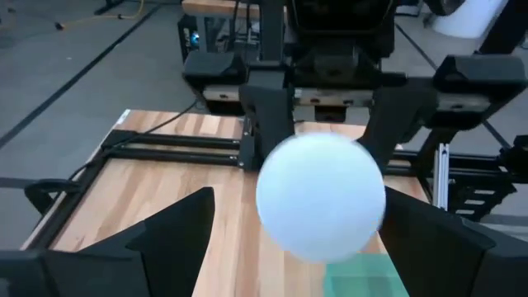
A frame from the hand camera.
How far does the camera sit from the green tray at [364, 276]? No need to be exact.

18 in

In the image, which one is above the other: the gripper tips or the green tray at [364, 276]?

the gripper tips

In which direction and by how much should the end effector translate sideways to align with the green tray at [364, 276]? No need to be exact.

6 in to the right

